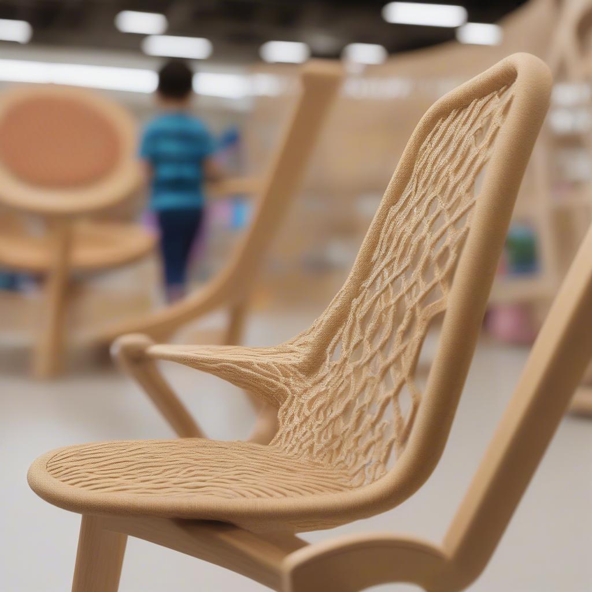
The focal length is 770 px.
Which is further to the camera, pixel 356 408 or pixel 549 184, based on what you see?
pixel 549 184

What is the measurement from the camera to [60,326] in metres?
2.19

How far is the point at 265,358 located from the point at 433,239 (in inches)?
7.0

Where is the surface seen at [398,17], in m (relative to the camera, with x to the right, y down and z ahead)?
(0.78, -2.12, 5.88)

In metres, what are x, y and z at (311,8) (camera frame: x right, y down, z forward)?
(0.12, -2.19, 5.88)

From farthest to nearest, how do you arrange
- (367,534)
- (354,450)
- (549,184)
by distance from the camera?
1. (549,184)
2. (354,450)
3. (367,534)

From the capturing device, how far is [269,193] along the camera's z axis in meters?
1.54

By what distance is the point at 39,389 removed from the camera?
1949 mm

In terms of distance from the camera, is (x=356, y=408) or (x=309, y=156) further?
(x=309, y=156)

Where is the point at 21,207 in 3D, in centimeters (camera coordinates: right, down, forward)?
(-73, -24, 205)

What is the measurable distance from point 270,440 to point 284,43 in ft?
20.6

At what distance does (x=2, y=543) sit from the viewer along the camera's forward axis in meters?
0.98

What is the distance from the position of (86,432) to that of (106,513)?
107cm

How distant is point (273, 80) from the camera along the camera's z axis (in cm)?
411

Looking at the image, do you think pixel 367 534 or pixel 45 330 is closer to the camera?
pixel 367 534

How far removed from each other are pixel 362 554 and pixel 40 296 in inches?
87.4

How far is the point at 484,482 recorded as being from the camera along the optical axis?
0.47m

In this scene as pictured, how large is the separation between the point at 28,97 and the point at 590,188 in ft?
5.21

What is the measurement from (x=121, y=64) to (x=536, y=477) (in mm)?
5805

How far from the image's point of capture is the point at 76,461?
1.82 ft

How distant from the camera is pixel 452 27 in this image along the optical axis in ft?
20.4

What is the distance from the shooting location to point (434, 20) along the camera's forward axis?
5.98 meters

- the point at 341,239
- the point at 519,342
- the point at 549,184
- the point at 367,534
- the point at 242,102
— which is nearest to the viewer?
the point at 367,534
